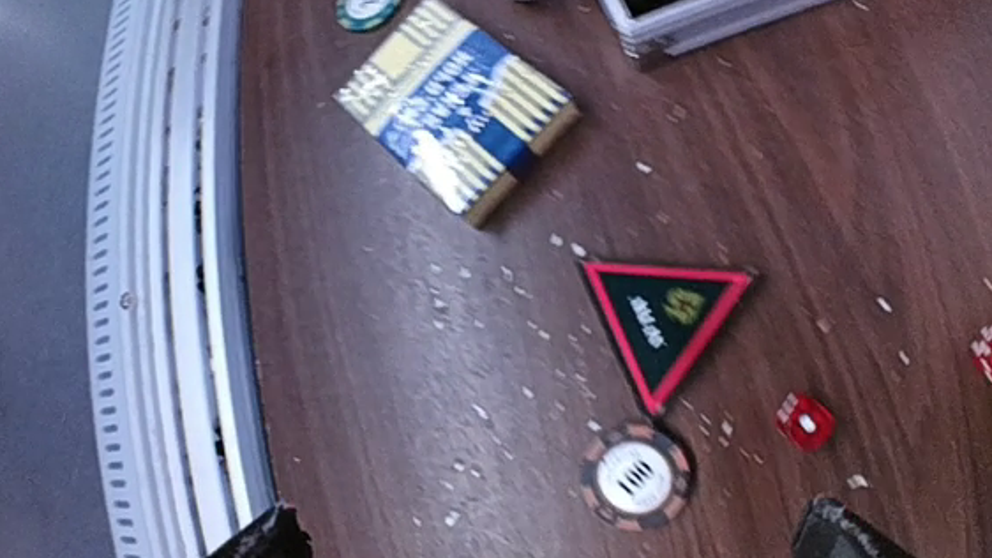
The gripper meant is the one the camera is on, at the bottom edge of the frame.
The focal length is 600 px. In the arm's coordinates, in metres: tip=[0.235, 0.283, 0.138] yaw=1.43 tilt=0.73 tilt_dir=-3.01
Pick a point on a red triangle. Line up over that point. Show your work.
Red triangle: pixel (653, 392)
Spot straight below the gripper: (629, 464)
Gap right in the image ≈ 0.009 m
Gap up in the image ≈ 0.027 m
Image right, in the arm's axes = (cos(yaw), sin(yaw)) = (cos(1.43), sin(1.43)) = (0.140, 0.990)
Image up, in the arm's axes = (-sin(yaw), cos(yaw)) = (-0.990, 0.140)
Move = gap right × image right + gap up × image up = 0.009 × (0.140, 0.990) + 0.027 × (-0.990, 0.140) = (-0.025, 0.013) m
Goal = tip + move = (0.235, 0.283) + (-0.025, 0.013) = (0.210, 0.296) m
Distance to move = √((-0.025)² + 0.013²) = 0.028 m
Lined up before the move (within 0.02 m)? 0.028 ≥ 0.02, so no
